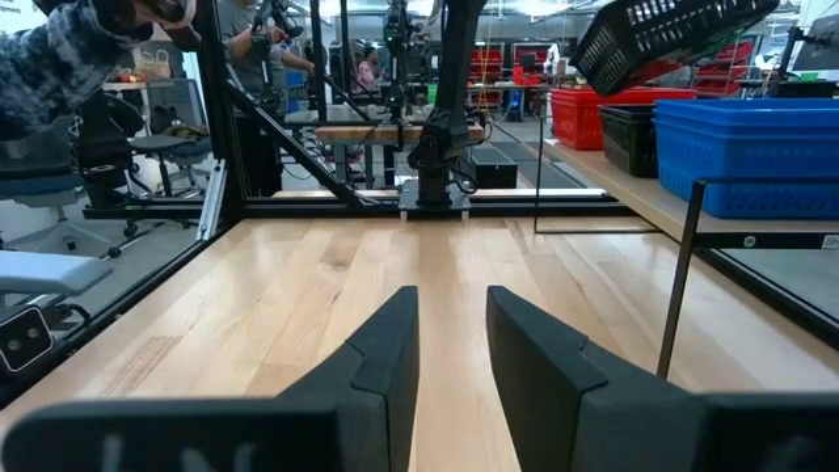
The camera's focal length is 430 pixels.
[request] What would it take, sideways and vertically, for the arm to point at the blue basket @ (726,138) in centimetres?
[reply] 19.1 cm right and 2.0 cm up
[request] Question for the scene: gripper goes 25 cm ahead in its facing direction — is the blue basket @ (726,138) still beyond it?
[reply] No
